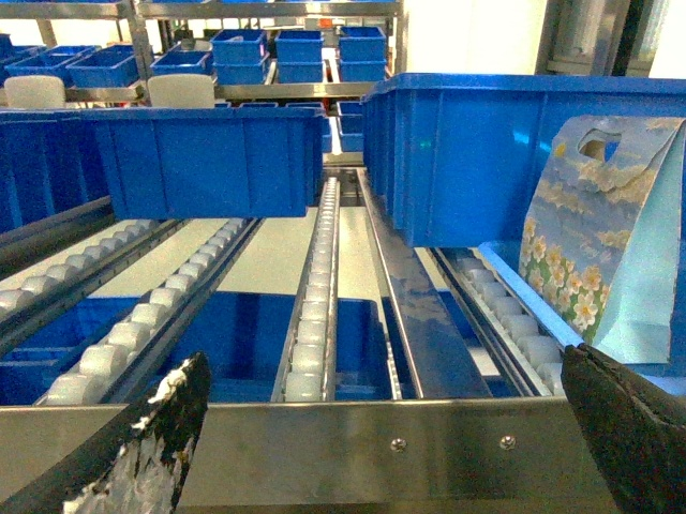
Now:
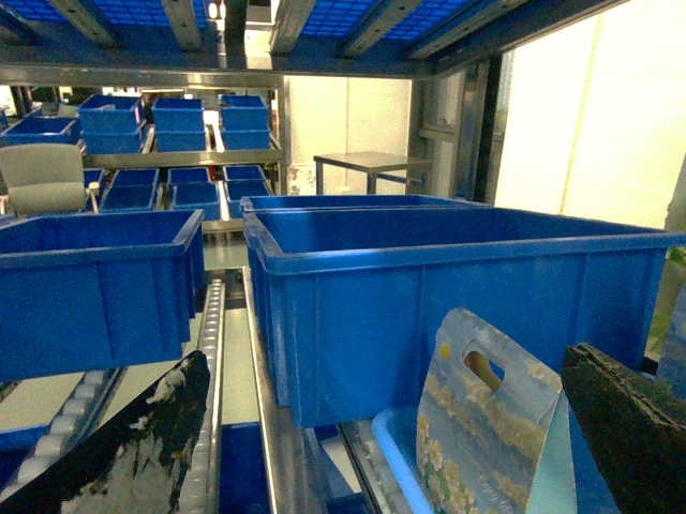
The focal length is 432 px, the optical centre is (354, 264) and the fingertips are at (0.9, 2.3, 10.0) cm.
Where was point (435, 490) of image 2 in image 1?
[535, 282]
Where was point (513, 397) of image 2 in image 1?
[626, 153]
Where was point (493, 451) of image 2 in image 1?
[599, 216]
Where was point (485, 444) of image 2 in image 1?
[591, 215]
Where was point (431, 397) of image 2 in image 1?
[541, 200]
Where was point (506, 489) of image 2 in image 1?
[608, 241]
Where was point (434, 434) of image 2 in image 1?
[540, 230]
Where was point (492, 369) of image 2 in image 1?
[606, 150]
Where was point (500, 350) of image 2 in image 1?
[619, 127]
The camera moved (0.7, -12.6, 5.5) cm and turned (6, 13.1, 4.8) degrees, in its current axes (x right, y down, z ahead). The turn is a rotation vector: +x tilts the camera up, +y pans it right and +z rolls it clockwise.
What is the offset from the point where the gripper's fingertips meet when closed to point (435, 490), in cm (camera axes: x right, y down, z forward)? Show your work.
In image 1: (535, 282)
Lens distortion: small
Without the rotation = (535, 282) rotated by (-6, -13.1, -4.8) degrees = (431, 315)
Parallax in y = 315 − 490 = -175 px
Pixels from centre = 315 − 264 = 51 px
Depth = (focal length × move down − pixels from centre × move ahead) ÷ parallax = (432 × (-12.6) − 51 × 5.5) ÷ (-175) = (-5443.2 − 280.5) ÷ (-175) = -5723.7 ÷ (-175) = 32.7 cm
Right of the camera ≈ 6.2 cm
Down from the camera ≈ 17.4 cm
From the fingertips = (right, down, depth) − fingertips = (6.2, 17.4, 32.7) − (0.9, 2.3, 10.0) = (5.3, 15.1, 22.7) cm
Between the fingers? no
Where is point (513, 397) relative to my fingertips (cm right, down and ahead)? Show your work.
In image 1: (626, 153)
Lens distortion: small
Without the rotation = (626, 153) rotated by (-6, -13.1, -4.8) degrees = (493, 193)
Parallax in y = 193 − 397 = -204 px
Pixels from centre = 193 − 264 = -71 px
Depth = (focal length × move down − pixels from centre × move ahead) ÷ parallax = (432 × (-12.6) − (-71) × 5.5) ÷ (-204) = (-5443.2 − (-390.5)) ÷ (-204) = -5052.7 ÷ (-204) = 24.8 cm
Right of the camera = (x − centre x) × depth ÷ focal length = (513 − 354) × 24.8 ÷ 432 = 9.1 cm
Down from the camera = (y − centre y) × depth ÷ focal length = (397 − 264) × 24.8 ÷ 432 = 7.6 cm
From the fingertips = (right, down, depth) − fingertips = (9.1, 7.6, 24.8) − (0.9, 2.3, 10.0) = (8.2, 5.3, 14.8) cm
Between the fingers? no
